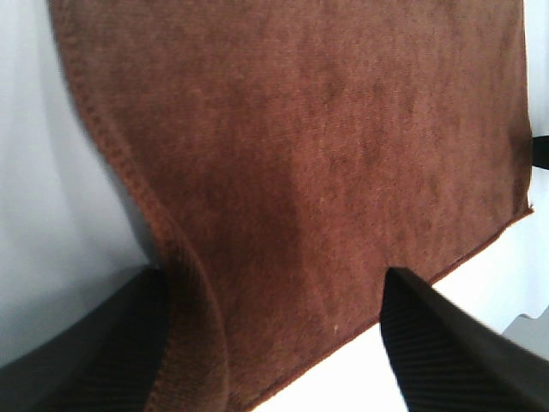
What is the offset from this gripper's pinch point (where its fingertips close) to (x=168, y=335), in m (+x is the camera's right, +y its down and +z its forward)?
(-0.030, 0.010, 0.000)

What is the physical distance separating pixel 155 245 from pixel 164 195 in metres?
0.01

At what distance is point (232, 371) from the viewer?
0.465 ft

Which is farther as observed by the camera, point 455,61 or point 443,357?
point 455,61

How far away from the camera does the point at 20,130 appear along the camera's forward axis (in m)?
0.10

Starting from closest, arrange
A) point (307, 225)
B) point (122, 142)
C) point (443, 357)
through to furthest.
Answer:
point (443, 357), point (122, 142), point (307, 225)

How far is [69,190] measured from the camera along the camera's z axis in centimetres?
10.4

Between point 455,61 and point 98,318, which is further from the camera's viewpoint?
point 455,61

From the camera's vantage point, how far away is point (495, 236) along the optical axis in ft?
0.94

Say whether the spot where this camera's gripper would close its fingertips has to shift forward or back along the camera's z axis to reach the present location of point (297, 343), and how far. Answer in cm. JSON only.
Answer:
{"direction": "forward", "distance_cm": 4.1}

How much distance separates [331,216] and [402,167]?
56 millimetres

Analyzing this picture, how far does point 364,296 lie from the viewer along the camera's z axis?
0.624ft

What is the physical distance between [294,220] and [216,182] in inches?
1.50

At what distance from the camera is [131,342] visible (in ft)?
0.31

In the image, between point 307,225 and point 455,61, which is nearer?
point 307,225

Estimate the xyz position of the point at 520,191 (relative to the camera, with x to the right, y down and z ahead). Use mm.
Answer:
(186, 3, 321)

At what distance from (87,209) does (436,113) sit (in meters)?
0.18

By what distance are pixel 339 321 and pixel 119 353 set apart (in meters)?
0.11

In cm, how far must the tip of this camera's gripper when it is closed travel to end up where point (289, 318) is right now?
4.2

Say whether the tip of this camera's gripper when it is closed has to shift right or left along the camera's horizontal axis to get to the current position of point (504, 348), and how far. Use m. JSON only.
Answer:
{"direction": "right", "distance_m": 0.043}

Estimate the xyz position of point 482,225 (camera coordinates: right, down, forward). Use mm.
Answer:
(135, 25, 276)

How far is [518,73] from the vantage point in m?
0.30

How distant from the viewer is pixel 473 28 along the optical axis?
0.818ft

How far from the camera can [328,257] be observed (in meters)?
0.17

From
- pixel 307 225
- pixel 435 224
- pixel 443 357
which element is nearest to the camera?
pixel 443 357

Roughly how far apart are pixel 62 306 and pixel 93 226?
0.02m

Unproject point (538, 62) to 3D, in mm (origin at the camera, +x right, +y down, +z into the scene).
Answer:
(204, -96, 328)
